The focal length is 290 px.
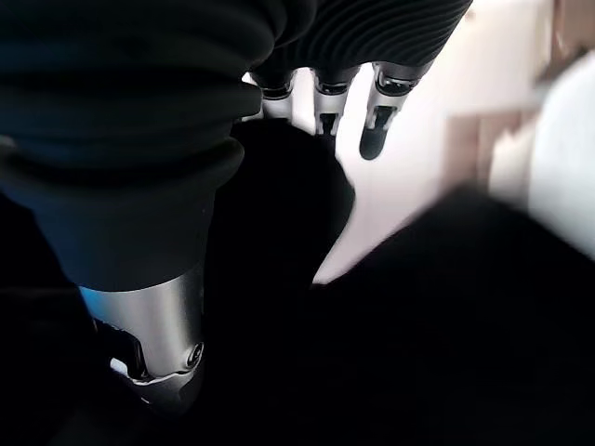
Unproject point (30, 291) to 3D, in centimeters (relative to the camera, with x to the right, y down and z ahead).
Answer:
(-8.4, 1.8, 9.7)

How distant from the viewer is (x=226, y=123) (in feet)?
0.22

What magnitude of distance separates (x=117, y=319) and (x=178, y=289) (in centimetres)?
1.5

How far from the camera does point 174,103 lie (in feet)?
0.14

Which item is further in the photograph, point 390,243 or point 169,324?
point 390,243

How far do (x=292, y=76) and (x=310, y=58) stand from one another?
54 millimetres

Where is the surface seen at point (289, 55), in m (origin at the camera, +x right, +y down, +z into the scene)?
(0.002, -0.052, 0.084)

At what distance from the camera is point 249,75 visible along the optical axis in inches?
5.04

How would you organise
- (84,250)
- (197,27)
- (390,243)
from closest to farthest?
(197,27) → (84,250) → (390,243)

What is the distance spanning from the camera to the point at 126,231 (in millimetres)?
53

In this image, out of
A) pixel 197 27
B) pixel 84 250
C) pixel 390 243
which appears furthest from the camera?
pixel 390 243

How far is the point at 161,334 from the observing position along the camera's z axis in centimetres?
6.6

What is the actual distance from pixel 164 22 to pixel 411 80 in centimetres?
10.8

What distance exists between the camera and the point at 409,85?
12.0 centimetres

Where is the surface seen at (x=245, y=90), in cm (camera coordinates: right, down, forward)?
(-0.8, -3.1, 6.2)

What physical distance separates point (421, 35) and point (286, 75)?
0.245 feet

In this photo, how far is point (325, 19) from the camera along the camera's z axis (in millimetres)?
69

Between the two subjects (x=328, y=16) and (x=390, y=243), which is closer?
(x=328, y=16)

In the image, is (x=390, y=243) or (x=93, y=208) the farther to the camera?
(x=390, y=243)

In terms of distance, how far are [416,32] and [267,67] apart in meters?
0.06

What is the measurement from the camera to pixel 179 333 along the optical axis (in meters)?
0.07

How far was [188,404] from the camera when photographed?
0.10 meters
